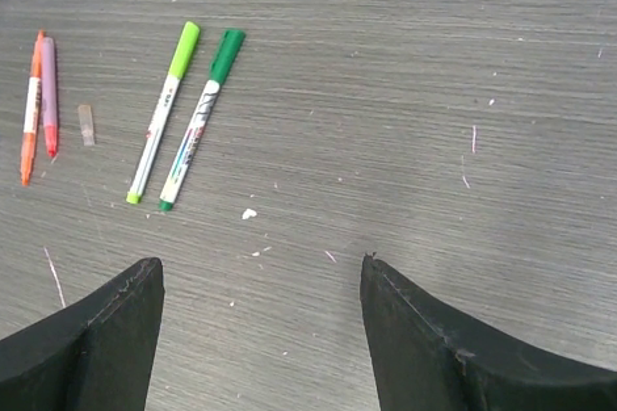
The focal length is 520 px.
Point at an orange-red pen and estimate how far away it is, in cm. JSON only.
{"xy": [33, 92], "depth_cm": 43.8}
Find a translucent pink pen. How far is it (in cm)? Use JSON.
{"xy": [49, 47], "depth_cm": 43.9}
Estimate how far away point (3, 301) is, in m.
0.431
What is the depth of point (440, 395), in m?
0.081
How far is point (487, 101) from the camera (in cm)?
31.1
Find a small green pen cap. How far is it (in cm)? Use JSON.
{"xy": [233, 40], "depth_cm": 37.1}
